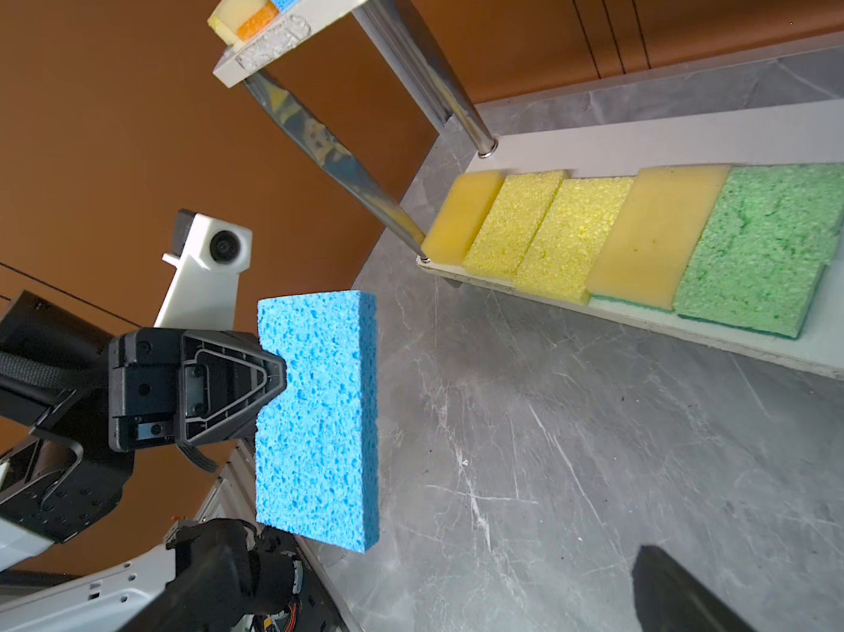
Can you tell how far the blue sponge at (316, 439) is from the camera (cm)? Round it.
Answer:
21 cm
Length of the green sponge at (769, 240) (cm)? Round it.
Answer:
12 cm
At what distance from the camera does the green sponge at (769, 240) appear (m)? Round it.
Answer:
0.27 m
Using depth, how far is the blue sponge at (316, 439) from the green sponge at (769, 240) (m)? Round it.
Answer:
0.31 m
